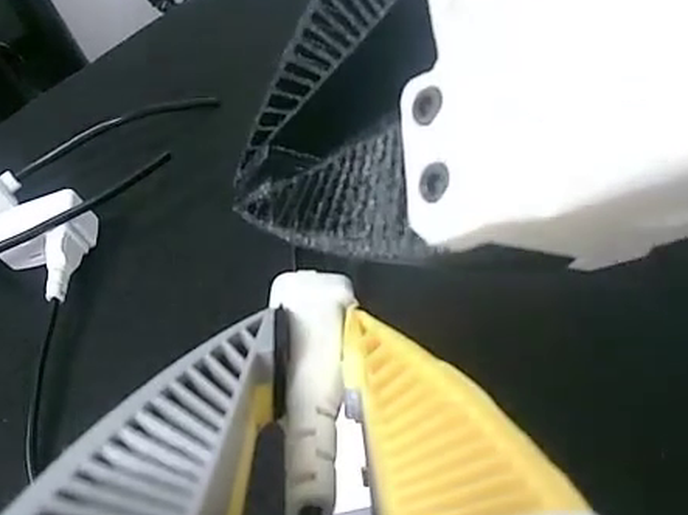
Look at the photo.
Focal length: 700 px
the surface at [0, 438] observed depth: 305 mm
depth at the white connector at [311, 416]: 123 mm
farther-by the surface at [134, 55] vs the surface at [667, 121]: 397 mm
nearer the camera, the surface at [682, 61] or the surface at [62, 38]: the surface at [682, 61]
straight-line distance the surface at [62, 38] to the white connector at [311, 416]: 1447 mm
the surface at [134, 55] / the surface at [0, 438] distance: 266 mm
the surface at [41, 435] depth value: 302 mm
